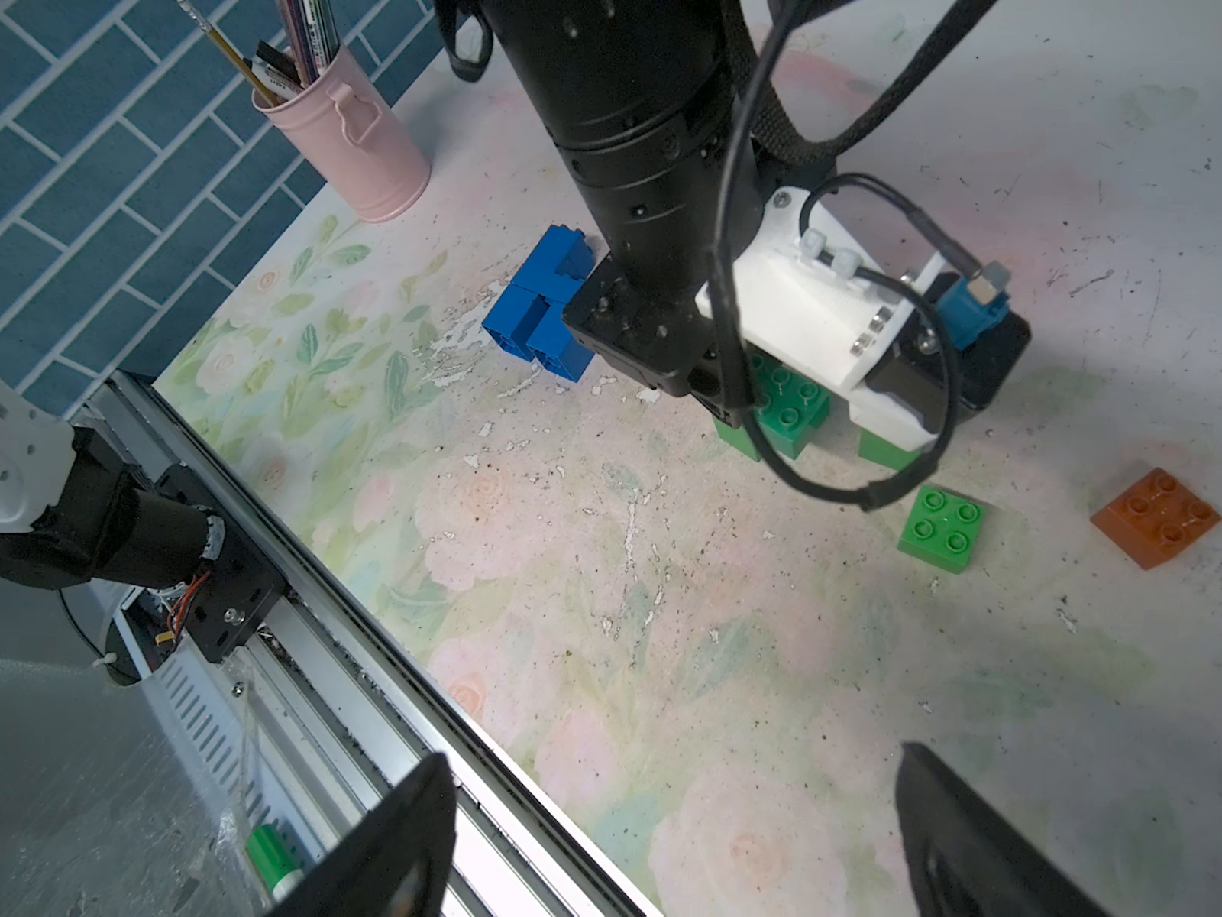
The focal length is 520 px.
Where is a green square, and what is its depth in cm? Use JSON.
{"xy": [942, 529], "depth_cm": 26.3}
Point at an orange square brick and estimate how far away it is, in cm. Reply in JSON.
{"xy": [1155, 520], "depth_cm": 23.7}
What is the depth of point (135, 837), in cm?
35.0
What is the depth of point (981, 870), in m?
0.07
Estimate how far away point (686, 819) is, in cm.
26.4
